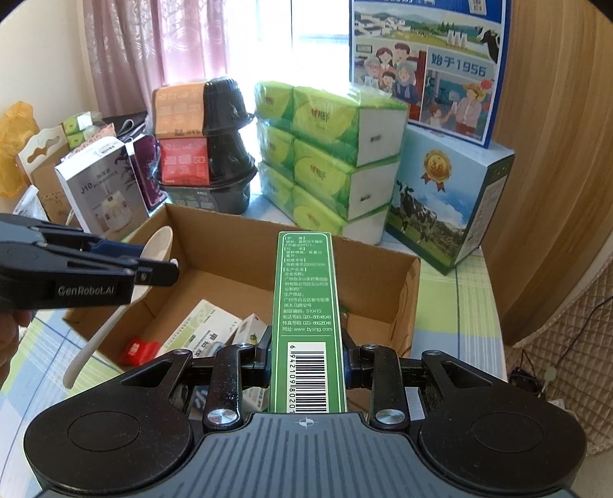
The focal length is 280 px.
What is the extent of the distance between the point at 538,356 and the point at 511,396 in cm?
85.3

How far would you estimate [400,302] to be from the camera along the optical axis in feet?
0.932

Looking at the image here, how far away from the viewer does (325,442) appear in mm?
51

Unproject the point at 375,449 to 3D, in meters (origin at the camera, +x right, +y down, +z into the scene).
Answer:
(0.014, 0.036, 0.047)

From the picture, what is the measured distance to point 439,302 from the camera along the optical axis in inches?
15.61

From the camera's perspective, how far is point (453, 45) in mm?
250

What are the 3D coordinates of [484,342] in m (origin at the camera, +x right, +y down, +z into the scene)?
(0.255, 0.110, 0.342)

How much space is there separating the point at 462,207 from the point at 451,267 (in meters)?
0.110

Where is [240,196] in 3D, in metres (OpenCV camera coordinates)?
(-0.119, -0.125, 0.503)

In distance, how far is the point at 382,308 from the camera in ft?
1.154

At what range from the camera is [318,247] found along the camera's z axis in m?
0.135

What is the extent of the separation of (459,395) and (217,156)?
1.547 feet

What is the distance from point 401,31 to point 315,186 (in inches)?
10.49

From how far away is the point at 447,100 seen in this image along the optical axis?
0.310 meters

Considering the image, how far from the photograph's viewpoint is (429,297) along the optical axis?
402 mm

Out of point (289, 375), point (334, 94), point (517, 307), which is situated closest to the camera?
point (289, 375)

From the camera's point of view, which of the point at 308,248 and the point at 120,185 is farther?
the point at 120,185

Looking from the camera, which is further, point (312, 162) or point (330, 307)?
point (312, 162)

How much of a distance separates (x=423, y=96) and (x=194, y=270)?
1.438 feet

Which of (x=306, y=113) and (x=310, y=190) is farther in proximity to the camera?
(x=310, y=190)

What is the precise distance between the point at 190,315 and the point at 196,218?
0.419 ft

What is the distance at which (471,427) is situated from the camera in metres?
0.048

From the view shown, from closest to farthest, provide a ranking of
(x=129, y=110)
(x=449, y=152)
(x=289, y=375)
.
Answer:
1. (x=289, y=375)
2. (x=449, y=152)
3. (x=129, y=110)
